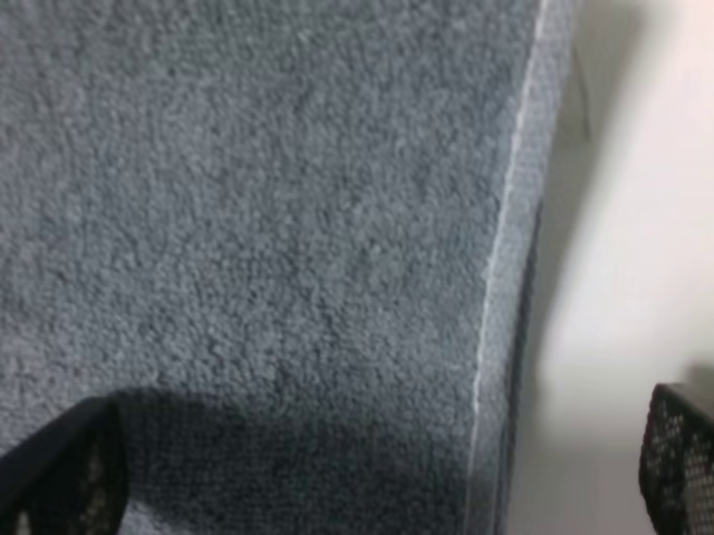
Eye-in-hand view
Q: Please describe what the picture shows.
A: The picture is a close view of a dark grey, fuzzy cloth with a stitched edge lying on a pale surface, with dark gripper fingertips visible at the lower corners.
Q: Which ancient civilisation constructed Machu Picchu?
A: Machu Picchu was constructed by the Inca civilisation.
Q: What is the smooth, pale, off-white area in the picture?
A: A flat surface, likely a tabletop
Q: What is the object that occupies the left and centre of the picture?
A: A grey towel or cloth
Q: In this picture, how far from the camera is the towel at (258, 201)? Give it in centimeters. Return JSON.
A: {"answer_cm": 11.5}
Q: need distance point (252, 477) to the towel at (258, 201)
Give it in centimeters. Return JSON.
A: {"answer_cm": 5.2}
